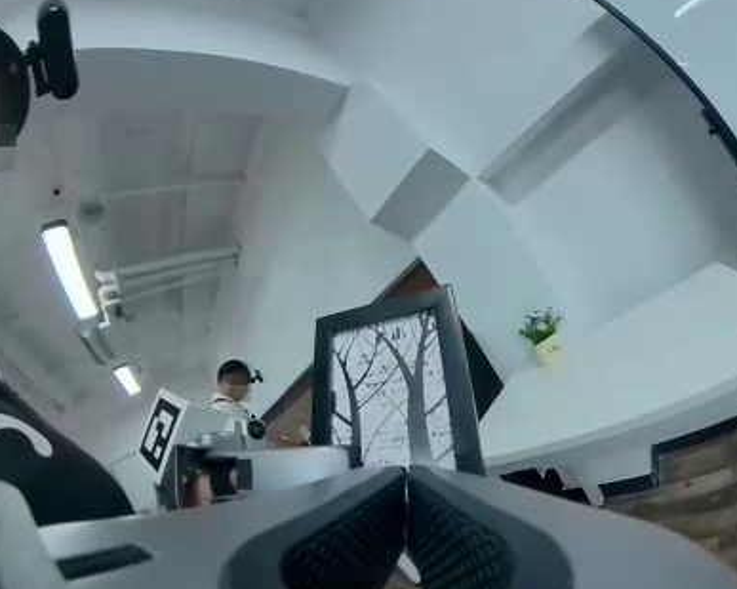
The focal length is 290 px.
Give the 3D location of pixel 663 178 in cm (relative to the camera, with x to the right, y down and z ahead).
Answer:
(99.6, -45.1, 66.9)

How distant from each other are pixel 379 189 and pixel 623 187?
37.11 inches

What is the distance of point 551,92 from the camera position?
77.7 centimetres

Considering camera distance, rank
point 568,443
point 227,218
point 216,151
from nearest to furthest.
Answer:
point 568,443, point 216,151, point 227,218

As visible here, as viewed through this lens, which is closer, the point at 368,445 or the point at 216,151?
the point at 368,445

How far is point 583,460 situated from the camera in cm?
39.7

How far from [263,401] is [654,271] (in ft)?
12.996

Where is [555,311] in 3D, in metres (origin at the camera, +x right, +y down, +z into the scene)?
(0.627, 0.046, 0.846)

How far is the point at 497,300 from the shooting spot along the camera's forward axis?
41.87 inches

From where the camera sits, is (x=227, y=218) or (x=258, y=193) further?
(x=227, y=218)

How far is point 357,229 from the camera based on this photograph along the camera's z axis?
5.411 ft

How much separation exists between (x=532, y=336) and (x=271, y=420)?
399.7 cm

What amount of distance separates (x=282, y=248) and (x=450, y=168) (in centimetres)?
157.6

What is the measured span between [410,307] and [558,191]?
3.680ft

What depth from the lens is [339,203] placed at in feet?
5.579

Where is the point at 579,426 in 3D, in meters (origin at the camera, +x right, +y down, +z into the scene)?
(0.386, 0.238, 0.406)

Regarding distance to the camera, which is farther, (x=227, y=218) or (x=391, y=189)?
(x=227, y=218)

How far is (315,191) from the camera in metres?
1.840

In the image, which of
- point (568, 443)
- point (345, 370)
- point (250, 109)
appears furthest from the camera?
point (250, 109)

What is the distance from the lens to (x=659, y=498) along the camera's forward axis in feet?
1.897

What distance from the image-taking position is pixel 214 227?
9.345 feet

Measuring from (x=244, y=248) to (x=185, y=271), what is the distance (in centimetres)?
64.1

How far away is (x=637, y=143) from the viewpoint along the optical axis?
2.335 ft
